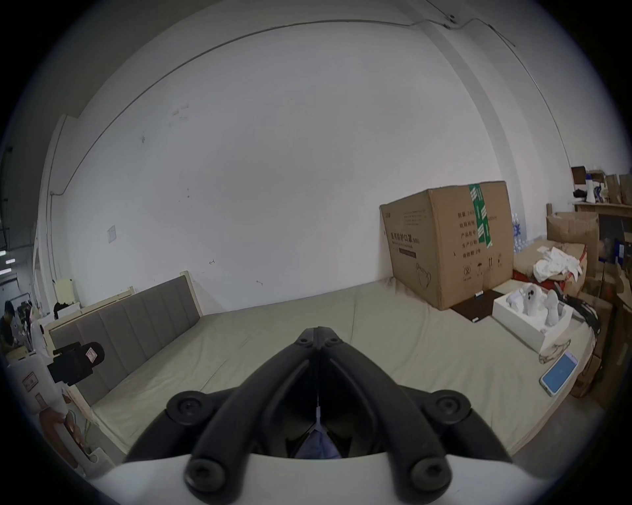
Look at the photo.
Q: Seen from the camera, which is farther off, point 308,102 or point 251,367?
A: Point 308,102.
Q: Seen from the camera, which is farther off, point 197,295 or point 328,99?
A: Point 197,295.
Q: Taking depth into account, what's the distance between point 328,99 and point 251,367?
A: 1.672 m.
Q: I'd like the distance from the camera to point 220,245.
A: 1.240 m.
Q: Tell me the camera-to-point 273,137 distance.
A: 1.134 m.
